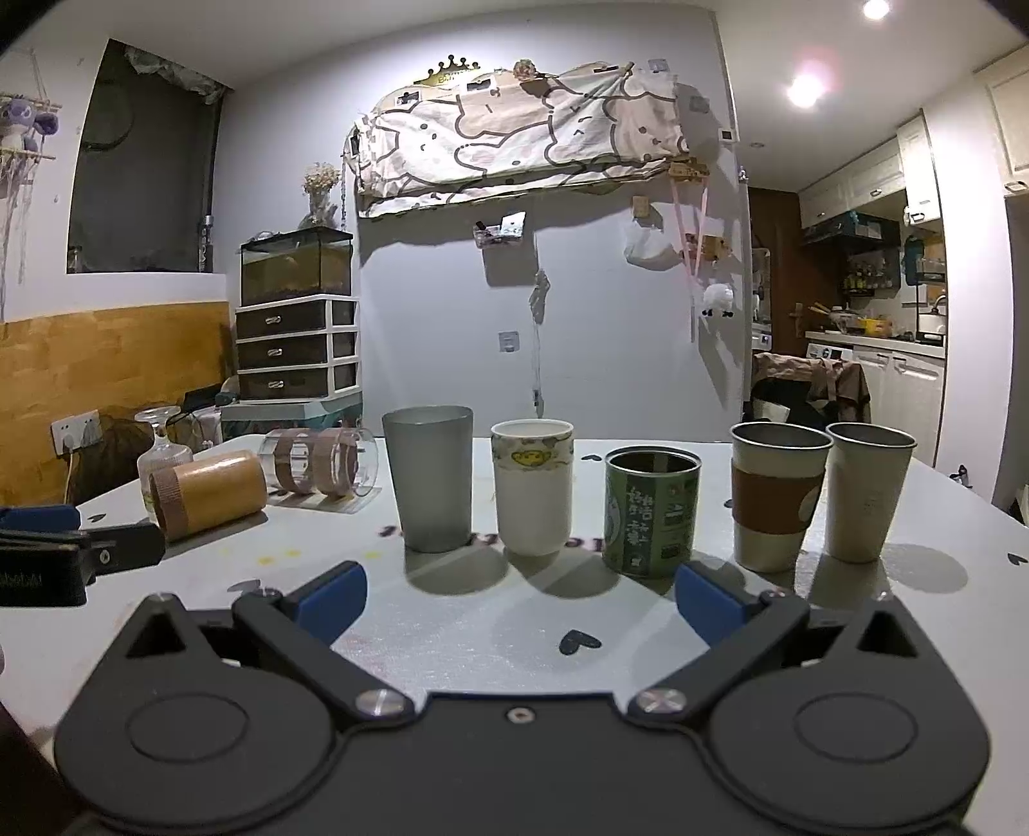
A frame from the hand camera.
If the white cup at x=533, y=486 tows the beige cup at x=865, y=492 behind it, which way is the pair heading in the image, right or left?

left

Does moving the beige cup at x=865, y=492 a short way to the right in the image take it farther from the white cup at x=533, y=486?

yes

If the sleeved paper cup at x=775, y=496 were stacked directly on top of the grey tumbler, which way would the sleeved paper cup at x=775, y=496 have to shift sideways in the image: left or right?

left

